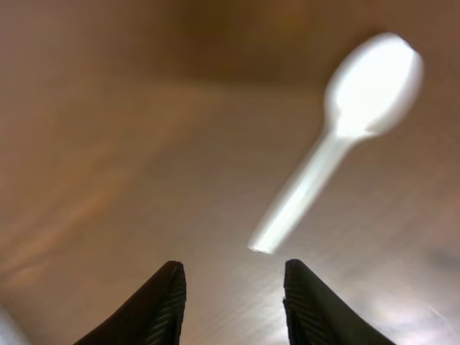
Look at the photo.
For alignment with the white spoon at x=376, y=81, how should the TCP move sideways and vertically in the tool frame?
right: 9.9 centimetres, up: 3.9 centimetres
How far away along the pointing direction is the white spoon at x=376, y=81 from the gripper fingertips?
about 14.5 centimetres
